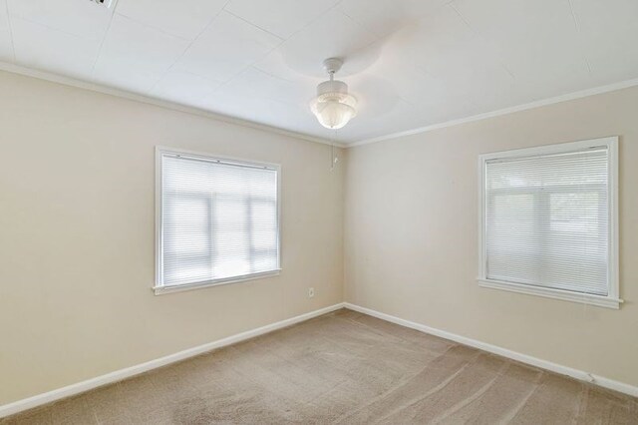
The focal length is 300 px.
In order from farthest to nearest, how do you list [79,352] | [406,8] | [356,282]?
[356,282] → [79,352] → [406,8]

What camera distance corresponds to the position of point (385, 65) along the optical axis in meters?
2.22

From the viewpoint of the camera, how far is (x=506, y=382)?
2693mm

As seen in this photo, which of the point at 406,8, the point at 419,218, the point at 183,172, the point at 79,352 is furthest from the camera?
the point at 419,218

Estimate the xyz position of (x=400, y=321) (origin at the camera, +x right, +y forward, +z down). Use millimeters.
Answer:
(1100, 4094, 1478)

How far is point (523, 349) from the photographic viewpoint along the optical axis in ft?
10.0

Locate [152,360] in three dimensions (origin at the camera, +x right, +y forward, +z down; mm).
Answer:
(-1606, 2908, 1424)

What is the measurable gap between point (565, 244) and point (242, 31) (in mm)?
3277

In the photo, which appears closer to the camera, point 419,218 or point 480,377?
point 480,377

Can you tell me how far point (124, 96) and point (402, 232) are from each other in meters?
3.47

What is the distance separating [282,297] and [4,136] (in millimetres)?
3064

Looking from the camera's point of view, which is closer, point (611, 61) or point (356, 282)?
point (611, 61)

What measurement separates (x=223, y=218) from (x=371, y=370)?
2210 mm

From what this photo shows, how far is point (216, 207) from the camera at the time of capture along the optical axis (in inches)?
133

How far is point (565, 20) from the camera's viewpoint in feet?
5.57

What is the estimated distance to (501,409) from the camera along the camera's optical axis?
2.34 metres

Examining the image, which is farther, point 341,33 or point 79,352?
point 79,352

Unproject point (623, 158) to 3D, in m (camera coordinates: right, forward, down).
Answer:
(2.57, 2.56, -0.46)

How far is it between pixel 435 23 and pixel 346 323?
3548 millimetres

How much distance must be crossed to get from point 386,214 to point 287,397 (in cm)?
263

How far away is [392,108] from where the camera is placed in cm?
315

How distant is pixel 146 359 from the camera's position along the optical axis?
2.88 meters

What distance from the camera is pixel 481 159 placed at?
3363mm
